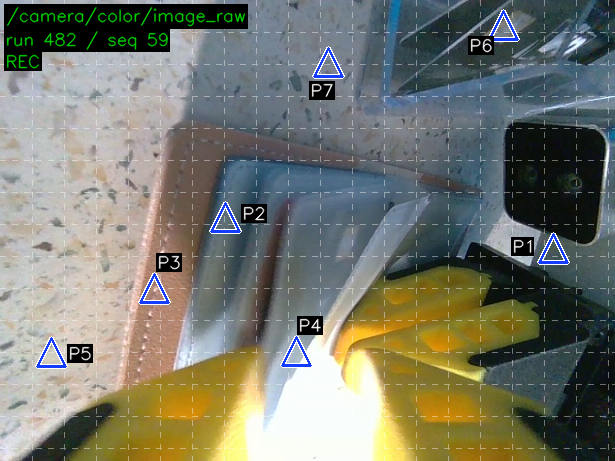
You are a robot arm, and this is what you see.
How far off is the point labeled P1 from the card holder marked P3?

Around 159 millimetres

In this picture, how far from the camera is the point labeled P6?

Around 82 millimetres

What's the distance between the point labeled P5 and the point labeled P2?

Around 46 millimetres

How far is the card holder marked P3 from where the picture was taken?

Around 87 millimetres

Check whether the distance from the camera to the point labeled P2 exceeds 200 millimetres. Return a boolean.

False

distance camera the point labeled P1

Around 160 millimetres

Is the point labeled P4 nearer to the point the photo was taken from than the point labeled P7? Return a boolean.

False

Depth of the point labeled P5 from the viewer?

Around 78 millimetres

